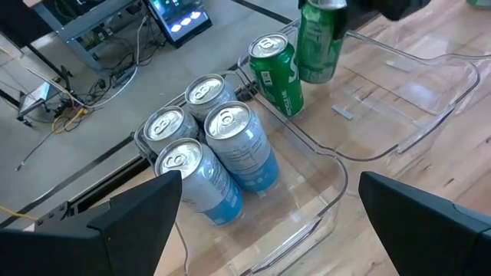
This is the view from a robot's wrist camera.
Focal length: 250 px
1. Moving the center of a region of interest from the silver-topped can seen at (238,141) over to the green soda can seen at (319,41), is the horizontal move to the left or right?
right
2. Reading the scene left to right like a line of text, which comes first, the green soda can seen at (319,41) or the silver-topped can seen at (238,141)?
the silver-topped can
